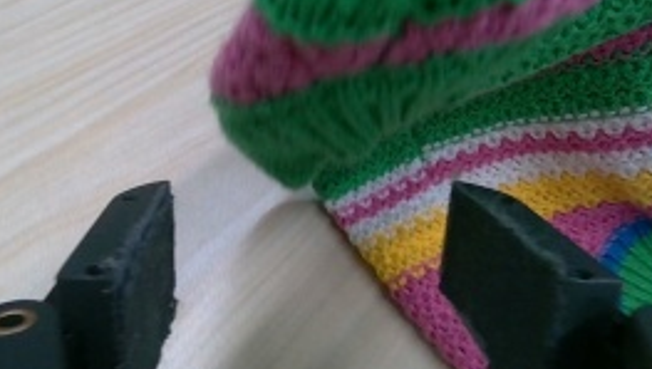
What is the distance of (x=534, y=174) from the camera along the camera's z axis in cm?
17.0

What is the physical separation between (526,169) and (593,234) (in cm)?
2.6

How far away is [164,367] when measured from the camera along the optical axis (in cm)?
12.5

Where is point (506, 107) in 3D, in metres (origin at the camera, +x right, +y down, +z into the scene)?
(0.053, -0.023, 0.166)

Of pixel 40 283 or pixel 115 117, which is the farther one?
pixel 115 117

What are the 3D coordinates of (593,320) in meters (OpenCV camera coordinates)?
(0.035, 0.018, 0.075)

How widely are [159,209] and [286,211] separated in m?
0.076

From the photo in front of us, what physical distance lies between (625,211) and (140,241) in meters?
0.146

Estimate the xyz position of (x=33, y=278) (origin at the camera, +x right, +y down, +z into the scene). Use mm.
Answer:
(-76, 25, 132)

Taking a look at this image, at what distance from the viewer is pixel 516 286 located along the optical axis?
8.3 centimetres

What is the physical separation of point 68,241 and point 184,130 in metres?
0.055

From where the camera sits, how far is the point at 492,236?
0.090m

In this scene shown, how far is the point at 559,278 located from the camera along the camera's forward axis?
0.074 m

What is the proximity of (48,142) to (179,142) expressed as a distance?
0.041 metres

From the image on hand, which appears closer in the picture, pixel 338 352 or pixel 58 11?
pixel 338 352

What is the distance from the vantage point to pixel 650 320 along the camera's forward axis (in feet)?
0.231

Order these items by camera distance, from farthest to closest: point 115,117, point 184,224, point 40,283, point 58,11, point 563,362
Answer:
point 58,11, point 115,117, point 184,224, point 40,283, point 563,362

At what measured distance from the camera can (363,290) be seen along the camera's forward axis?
0.151 metres

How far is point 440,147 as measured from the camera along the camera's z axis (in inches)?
6.62

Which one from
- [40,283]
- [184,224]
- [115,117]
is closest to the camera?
[40,283]

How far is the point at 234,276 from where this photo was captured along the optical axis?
0.146 meters

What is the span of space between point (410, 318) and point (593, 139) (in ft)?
0.241
